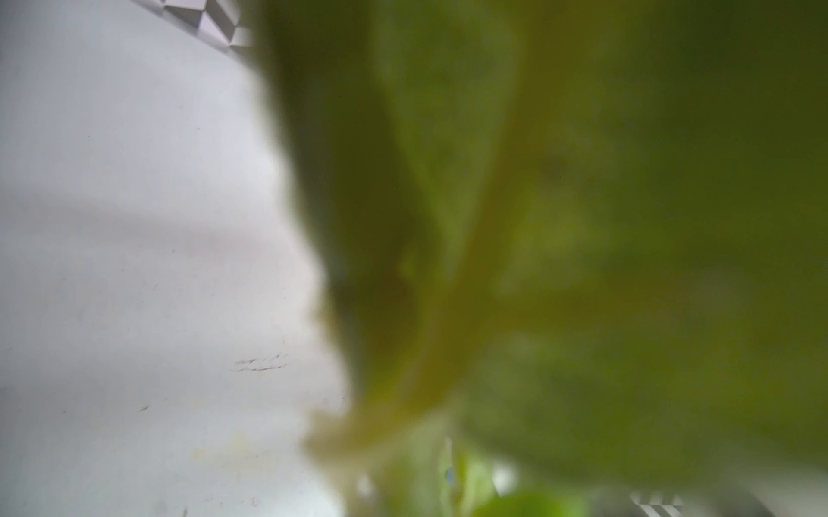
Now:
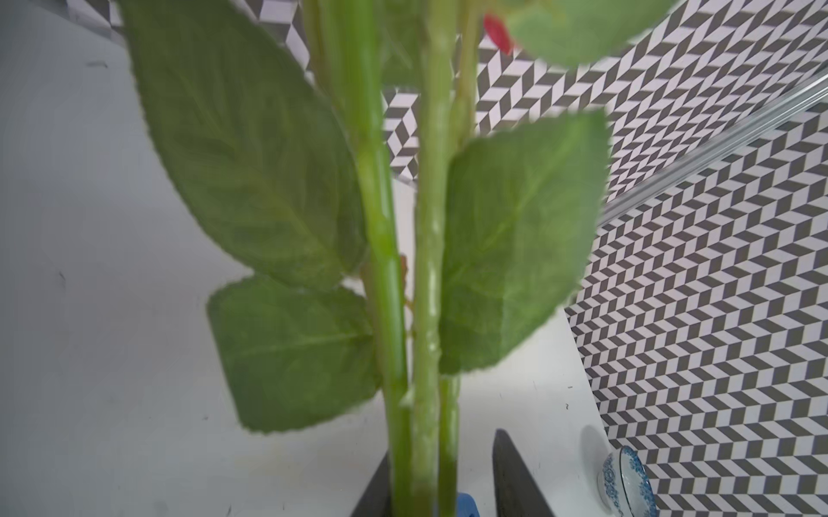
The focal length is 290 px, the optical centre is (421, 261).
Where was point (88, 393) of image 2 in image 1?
out of view
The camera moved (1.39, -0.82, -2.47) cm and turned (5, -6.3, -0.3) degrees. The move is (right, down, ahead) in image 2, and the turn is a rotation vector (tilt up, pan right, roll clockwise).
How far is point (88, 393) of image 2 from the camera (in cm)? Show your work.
Match in image 1: out of view, so can't triangulate
Depth ~ 18.1 cm
